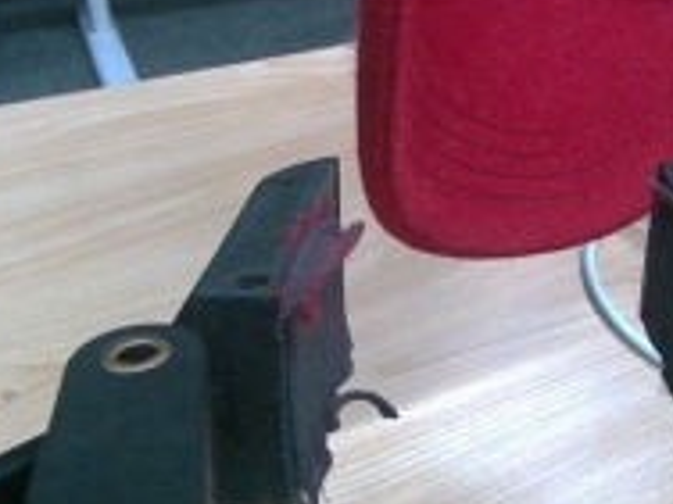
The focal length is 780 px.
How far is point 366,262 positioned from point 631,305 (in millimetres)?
120

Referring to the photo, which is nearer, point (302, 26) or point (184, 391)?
point (184, 391)

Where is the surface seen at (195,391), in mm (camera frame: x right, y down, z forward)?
(-12, 12, 68)

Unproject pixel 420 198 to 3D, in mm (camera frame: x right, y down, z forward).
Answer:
(16, -10, 142)

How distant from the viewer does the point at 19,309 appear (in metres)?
0.327

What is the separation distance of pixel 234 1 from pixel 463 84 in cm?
182.4

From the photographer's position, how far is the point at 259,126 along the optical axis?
42.9 centimetres

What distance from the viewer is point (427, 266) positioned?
13.80 inches

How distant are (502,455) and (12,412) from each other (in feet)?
0.573

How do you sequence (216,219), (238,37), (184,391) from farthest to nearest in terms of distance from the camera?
(238,37) > (216,219) > (184,391)

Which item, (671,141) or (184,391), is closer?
(184,391)

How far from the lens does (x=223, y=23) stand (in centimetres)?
178.2

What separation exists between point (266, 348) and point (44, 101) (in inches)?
15.86

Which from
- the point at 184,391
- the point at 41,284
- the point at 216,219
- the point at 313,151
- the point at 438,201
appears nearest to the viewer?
the point at 184,391

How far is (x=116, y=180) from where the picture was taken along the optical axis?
1.277ft

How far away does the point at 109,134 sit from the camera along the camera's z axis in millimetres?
418

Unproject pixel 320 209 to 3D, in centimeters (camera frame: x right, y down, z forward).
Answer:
(-0.2, -0.5, 9.7)

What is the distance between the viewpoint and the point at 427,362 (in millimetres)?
309

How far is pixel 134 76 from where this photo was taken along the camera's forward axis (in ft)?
5.095

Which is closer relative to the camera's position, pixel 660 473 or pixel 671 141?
pixel 671 141

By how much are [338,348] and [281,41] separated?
170.6 cm

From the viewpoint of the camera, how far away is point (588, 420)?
290 millimetres

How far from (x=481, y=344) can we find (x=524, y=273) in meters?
0.050
